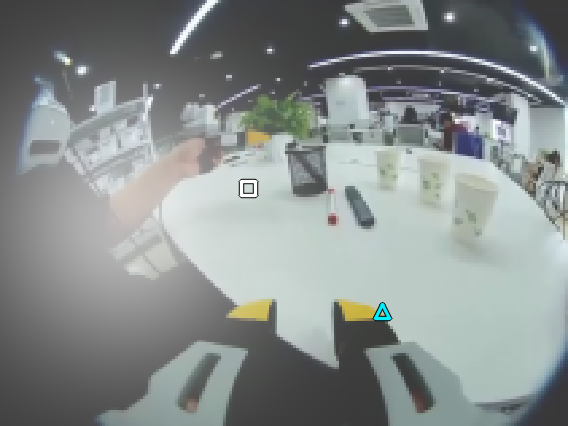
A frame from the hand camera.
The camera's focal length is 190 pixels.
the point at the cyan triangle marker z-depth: 13.4 centimetres
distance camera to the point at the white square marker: 50.6 centimetres
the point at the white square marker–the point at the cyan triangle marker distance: 45.6 centimetres
